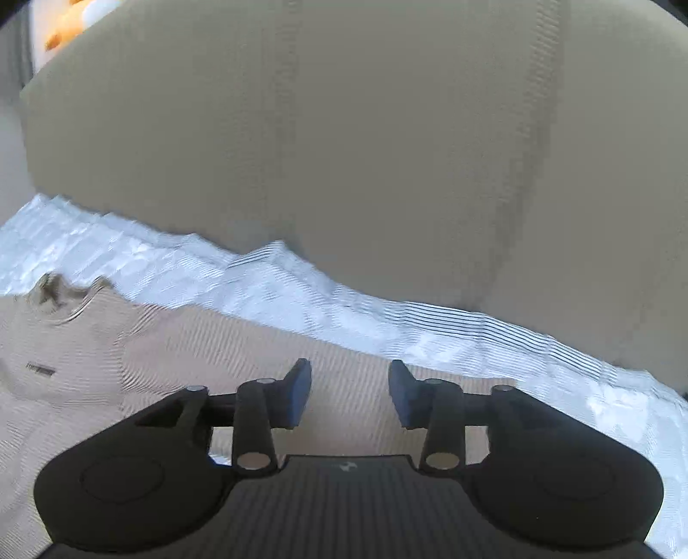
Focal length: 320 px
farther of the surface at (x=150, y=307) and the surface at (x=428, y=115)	the surface at (x=150, y=307)
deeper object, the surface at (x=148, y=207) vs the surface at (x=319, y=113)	the surface at (x=148, y=207)
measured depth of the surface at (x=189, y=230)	13.8in
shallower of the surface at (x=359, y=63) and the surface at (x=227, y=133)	the surface at (x=359, y=63)
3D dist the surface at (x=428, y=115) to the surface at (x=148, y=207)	14.5in
